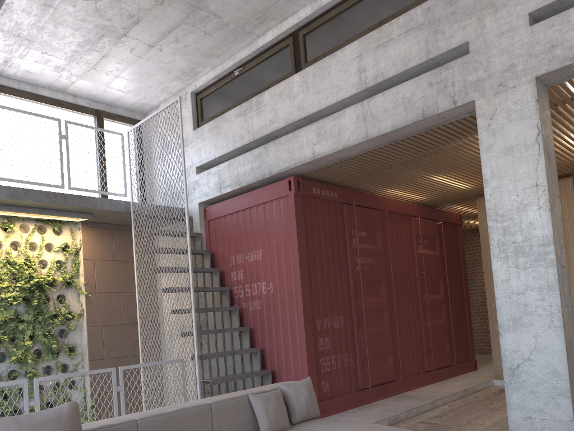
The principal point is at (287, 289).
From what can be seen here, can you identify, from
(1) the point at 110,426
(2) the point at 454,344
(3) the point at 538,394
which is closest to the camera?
(1) the point at 110,426

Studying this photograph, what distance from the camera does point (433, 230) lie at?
8851 mm

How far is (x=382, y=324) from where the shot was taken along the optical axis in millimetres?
7422

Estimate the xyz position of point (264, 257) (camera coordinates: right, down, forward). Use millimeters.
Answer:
(-308, -431, 6678)

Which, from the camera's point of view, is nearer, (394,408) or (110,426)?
(110,426)

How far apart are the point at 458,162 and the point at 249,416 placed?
4.51 meters

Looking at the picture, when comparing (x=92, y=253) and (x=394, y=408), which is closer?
(x=394, y=408)

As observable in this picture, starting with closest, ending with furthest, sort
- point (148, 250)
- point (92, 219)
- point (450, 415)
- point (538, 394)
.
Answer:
1. point (538, 394)
2. point (450, 415)
3. point (148, 250)
4. point (92, 219)

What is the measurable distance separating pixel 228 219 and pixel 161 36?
8.22ft

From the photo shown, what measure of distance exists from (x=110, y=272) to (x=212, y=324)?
1842mm

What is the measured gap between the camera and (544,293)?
4.13 m

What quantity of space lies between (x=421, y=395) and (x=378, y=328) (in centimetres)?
117

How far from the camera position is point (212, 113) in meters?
7.40

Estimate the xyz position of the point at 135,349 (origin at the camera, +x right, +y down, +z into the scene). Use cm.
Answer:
(-240, 96, 780)

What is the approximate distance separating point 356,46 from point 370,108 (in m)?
0.75

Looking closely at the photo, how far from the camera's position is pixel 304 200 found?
644 cm

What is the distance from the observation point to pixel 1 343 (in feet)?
21.7

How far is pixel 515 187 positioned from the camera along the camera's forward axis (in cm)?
428

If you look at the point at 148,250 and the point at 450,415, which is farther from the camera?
the point at 148,250

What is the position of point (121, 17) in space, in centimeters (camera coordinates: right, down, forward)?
(-197, -325, 587)

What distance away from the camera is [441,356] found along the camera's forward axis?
861cm

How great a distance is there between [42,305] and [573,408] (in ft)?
21.6

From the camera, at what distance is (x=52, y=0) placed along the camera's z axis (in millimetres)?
5486
